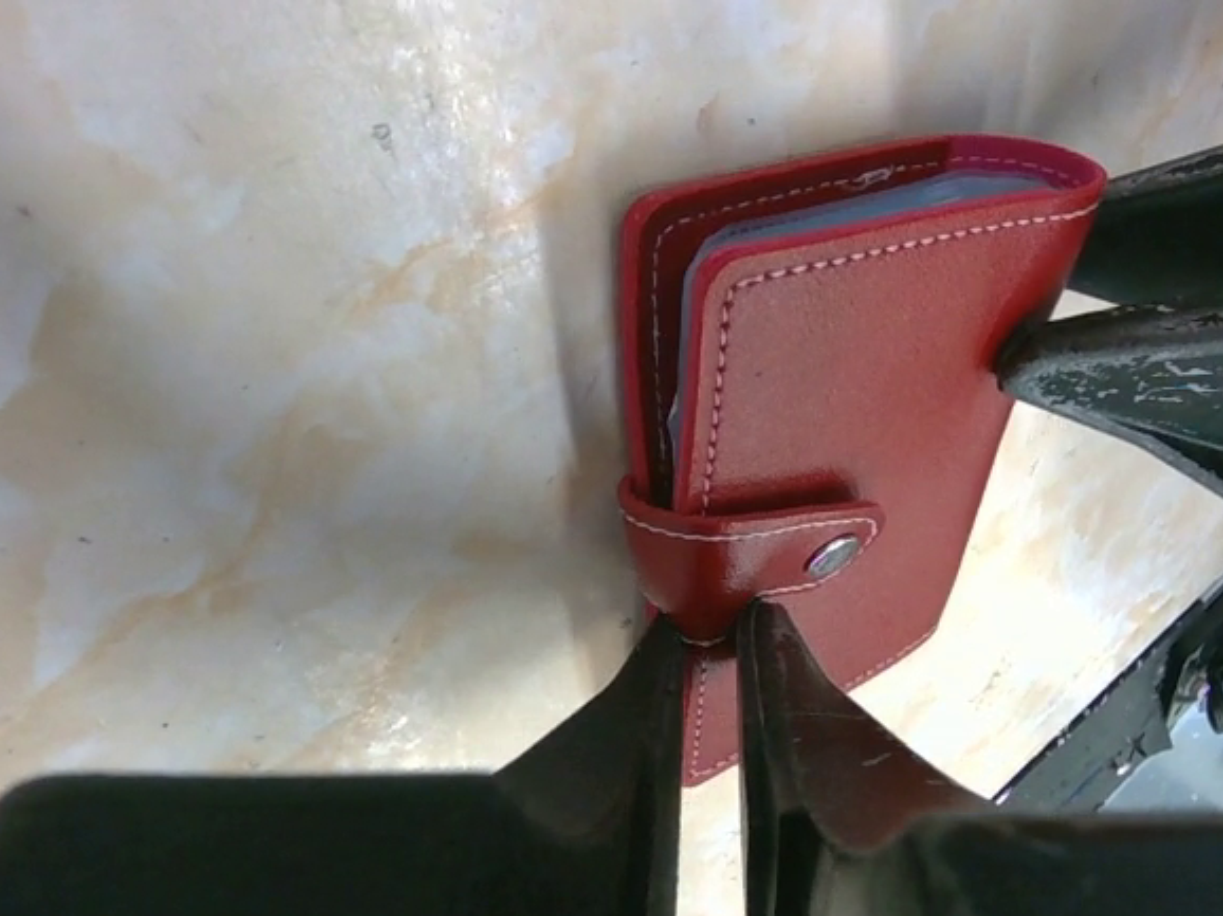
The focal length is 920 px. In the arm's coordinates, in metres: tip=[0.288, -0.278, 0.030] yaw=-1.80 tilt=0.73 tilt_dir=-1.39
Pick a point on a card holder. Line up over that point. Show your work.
Card holder: pixel (817, 333)
Going straight down, the gripper lands at: (724, 626)
Offset right in the picture ~ 0.011 m
Offset up in the picture ~ 0.051 m
Picture right, in the arm's axes = (cos(yaw), sin(yaw)) = (cos(-1.80), sin(-1.80)) = (-0.227, -0.974)
Picture up, in the arm's axes = (-sin(yaw), cos(yaw)) = (0.974, -0.227)
Move = offset right * picture right + offset up * picture up = 0.011 * (-0.227, -0.974) + 0.051 * (0.974, -0.227) = (0.047, -0.022) m
Goal = tip + move = (0.288, -0.278) + (0.047, -0.022) = (0.335, -0.300) m
Distance to move = sqrt(0.047**2 + (-0.022)**2) = 0.052 m
Already lined up (within 0.02 m)? 0.052 >= 0.02, so no
